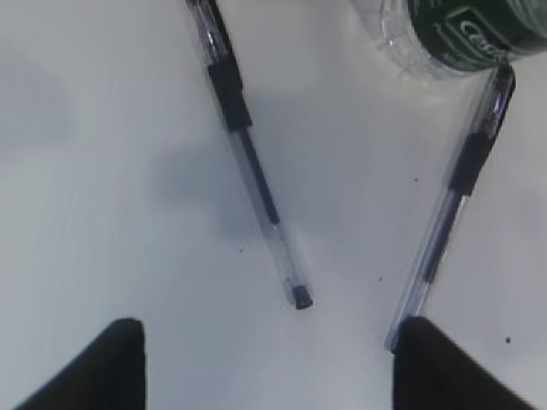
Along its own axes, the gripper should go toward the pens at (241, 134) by 11 mm to the left and 4 mm up.
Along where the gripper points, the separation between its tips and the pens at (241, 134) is 157 mm.
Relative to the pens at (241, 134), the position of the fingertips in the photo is lower.
